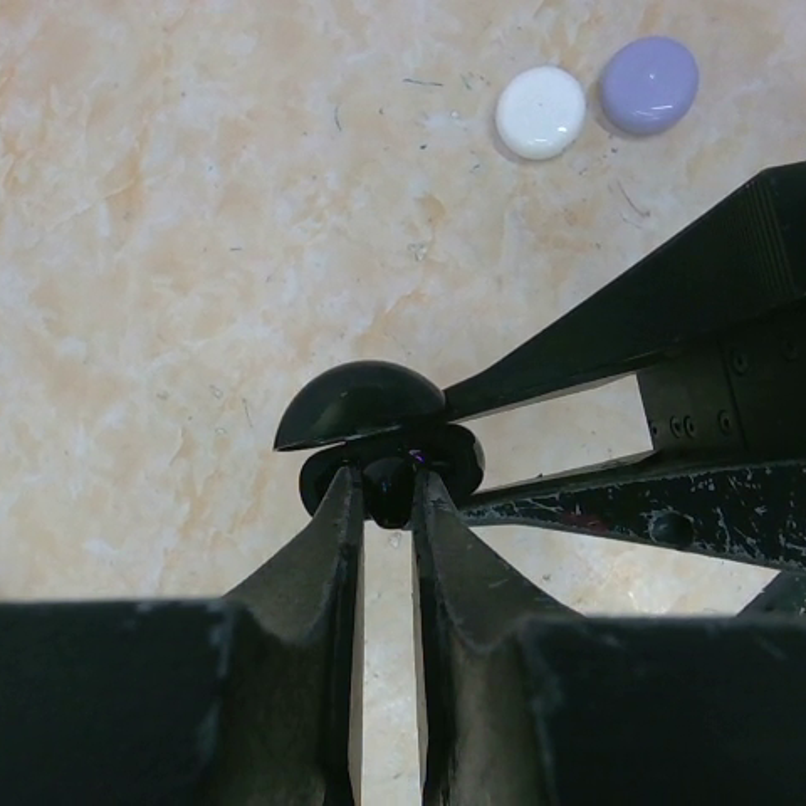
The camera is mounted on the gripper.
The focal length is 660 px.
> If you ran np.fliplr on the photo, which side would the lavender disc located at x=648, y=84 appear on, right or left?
left
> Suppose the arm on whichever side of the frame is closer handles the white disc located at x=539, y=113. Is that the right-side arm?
yes
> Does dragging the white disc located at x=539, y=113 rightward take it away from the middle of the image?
yes
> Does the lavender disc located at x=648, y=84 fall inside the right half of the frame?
yes
